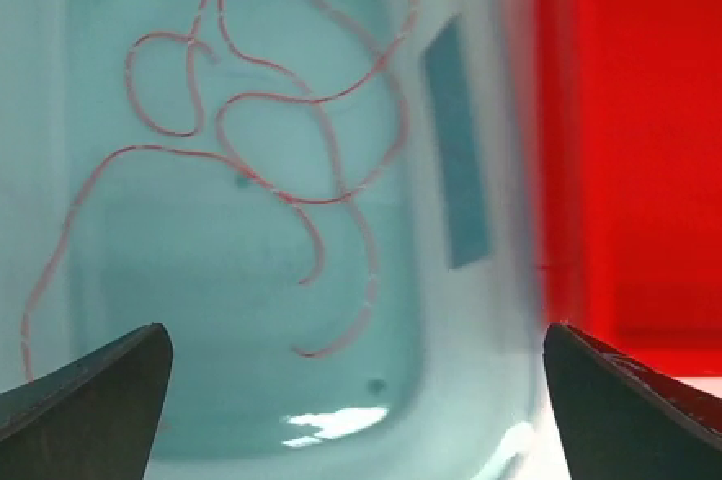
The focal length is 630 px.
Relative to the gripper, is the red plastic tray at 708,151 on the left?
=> no
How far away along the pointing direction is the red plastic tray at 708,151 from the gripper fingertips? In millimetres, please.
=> I'd say 222 mm.
